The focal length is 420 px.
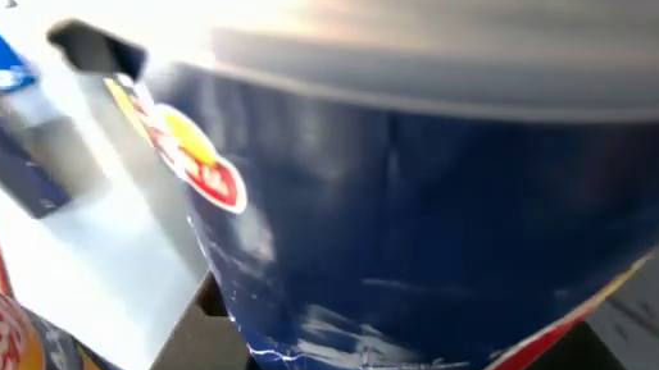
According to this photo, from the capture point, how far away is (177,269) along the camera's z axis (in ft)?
1.061

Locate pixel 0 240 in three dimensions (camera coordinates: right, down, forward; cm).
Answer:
(-29.8, 5.0, 37.7)

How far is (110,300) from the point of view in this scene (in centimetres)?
31.4

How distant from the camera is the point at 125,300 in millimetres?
312

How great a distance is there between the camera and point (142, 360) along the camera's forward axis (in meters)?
0.276

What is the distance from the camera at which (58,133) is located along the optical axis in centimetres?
46.4

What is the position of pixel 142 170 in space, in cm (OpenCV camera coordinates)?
(-18.1, -1.3, 40.7)

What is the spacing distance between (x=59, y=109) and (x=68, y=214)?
0.181m

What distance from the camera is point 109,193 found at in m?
0.393

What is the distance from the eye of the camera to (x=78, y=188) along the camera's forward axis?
402 millimetres

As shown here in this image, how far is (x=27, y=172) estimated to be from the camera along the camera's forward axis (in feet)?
1.151

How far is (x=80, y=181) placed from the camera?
40.8 centimetres

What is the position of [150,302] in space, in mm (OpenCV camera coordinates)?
(-133, 88, 307)
